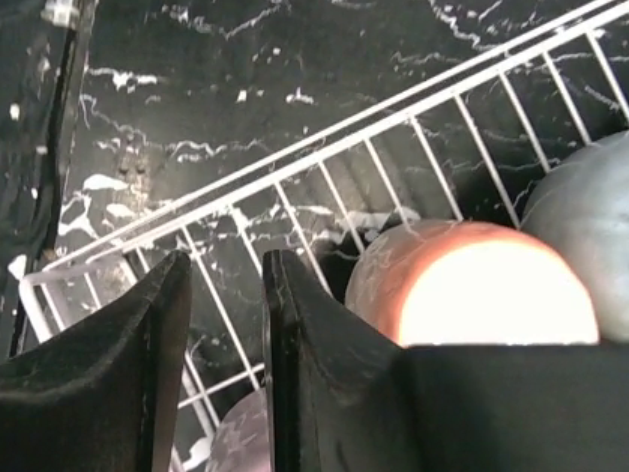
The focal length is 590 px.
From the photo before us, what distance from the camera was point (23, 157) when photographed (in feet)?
1.12

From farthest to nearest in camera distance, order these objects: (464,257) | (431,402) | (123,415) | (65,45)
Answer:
1. (65,45)
2. (464,257)
3. (123,415)
4. (431,402)

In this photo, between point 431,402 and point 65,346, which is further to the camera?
point 65,346

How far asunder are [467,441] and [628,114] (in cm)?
38.7

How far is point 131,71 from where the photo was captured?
1.121 ft

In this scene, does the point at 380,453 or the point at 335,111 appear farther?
the point at 335,111

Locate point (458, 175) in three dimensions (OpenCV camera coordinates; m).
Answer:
(0.085, -0.037, 0.359)

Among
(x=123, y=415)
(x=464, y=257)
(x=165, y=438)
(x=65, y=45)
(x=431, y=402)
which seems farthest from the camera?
(x=65, y=45)

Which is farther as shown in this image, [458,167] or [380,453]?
[458,167]

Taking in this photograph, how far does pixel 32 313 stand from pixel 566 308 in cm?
19.4

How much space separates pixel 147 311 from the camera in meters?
0.10

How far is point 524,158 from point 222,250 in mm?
188

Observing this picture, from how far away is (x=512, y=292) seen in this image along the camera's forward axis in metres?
0.22

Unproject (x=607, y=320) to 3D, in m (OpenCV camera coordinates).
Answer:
(0.117, 0.033, 0.250)

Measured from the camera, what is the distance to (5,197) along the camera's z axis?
0.34m

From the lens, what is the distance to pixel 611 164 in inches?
9.70

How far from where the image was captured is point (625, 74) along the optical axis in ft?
1.20

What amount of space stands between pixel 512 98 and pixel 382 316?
0.633 feet

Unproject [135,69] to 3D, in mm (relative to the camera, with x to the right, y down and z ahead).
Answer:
(-108, -100, 342)

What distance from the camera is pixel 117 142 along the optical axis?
1.123ft

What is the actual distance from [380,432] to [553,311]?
0.20m

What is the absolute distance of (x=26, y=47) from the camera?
338 mm

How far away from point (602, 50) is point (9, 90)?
0.36 meters
